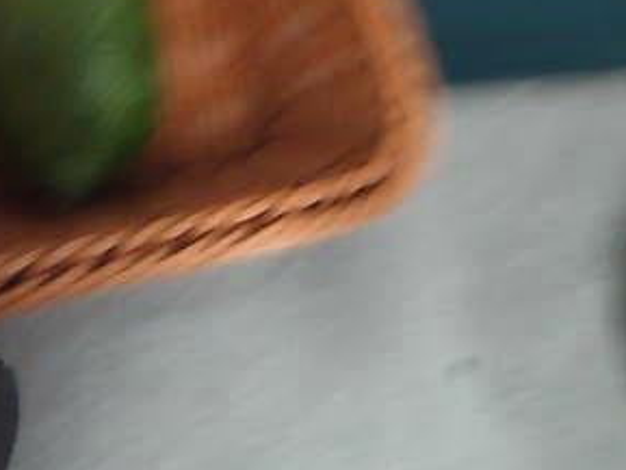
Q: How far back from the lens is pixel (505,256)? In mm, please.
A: 350
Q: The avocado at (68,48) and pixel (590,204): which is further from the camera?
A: pixel (590,204)
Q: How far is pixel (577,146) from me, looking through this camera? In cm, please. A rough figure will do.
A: 37
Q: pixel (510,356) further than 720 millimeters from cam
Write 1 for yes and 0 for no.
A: 0
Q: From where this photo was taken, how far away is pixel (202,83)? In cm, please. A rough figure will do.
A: 32
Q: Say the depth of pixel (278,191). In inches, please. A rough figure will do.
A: 11
